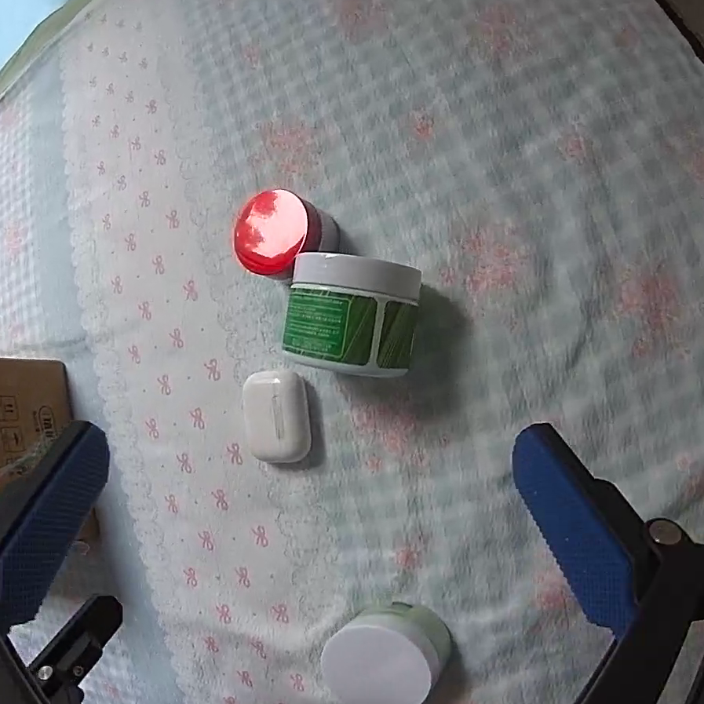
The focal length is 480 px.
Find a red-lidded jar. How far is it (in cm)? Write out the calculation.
Position in the image: (277, 232)
Opposite edges: (238, 261), (306, 202)
Span in pixels = sqrt((306 - 238)^2 + (261 - 202)^2) = 90 px
Real span: about 5.4 cm
Depth = focal length * real span / span in pixels = 480 * 5.4 / 90 = 28.8 cm
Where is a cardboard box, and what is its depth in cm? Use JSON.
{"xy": [21, 409], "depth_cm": 35.0}
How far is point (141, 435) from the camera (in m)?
0.357
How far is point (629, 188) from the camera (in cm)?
22.0
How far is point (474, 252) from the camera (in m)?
0.259
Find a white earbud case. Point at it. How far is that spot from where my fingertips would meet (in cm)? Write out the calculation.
Where the fingertips would meet: at (310, 425), depth: about 12.9 cm
White earbud case: at (277, 415), depth: about 28.7 cm
Ahead = object depth - fingertip depth = 28.7 - 12.9 = 15.8 cm
Right of the fingertips: about -1.9 cm
Down from the fingertips: about 3.8 cm
Distance = sqrt(ahead^2 + right^2 + down^2) = sqrt(15.8^2 + (-1.9)^2 + 3.8^2) = 16.4 cm
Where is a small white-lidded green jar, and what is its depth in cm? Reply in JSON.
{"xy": [381, 655], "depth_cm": 20.8}
